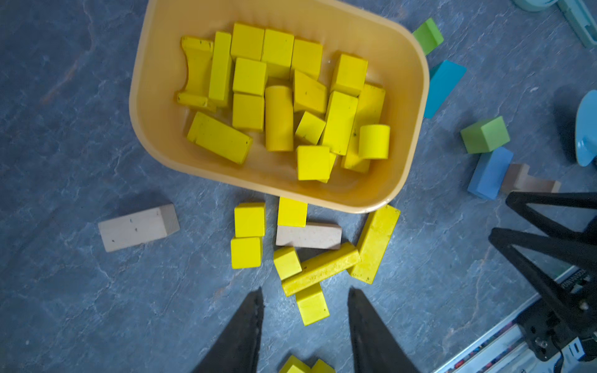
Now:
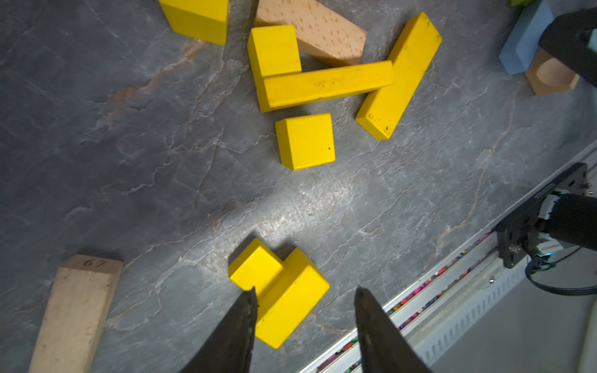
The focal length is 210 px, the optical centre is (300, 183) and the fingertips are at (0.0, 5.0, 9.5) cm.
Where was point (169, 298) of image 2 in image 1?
out of view
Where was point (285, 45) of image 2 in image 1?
[291, 262]
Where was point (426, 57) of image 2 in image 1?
[390, 226]
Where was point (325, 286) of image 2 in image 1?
out of view
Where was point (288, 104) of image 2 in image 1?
[296, 291]
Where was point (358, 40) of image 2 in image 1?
[337, 234]
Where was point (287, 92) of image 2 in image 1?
[295, 287]
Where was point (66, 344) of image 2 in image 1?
out of view
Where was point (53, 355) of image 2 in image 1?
out of view
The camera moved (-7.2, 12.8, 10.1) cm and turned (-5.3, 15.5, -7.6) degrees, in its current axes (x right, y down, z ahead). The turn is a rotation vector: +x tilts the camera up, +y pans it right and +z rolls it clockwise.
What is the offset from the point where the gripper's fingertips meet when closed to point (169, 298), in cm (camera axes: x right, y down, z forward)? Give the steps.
Match in image 1: out of view, so can't triangulate
Depth ≈ 14.8 cm
Right of the camera ≈ -9.3 cm
Down from the camera ≈ 7.6 cm
Offset = (right, down, depth) − fingertips = (-9.3, 7.6, 14.8) − (0.0, 5.0, 9.5) = (-9.3, 2.6, 5.3) cm
If I closed now, would that point be between the fingertips? no
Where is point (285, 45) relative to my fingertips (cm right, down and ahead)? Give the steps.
Match in image 1: (291, 262)
Lens distortion: small, but non-square pixels can throw off triangulation
Depth ≈ 12.3 cm
Right of the camera ≈ -0.9 cm
Down from the camera ≈ -7.6 cm
Offset = (right, down, depth) − fingertips = (-0.9, -7.6, 12.3) − (0.0, 5.0, 9.5) = (-0.9, -12.6, 2.8) cm
If I closed now, would that point be between the fingertips? no
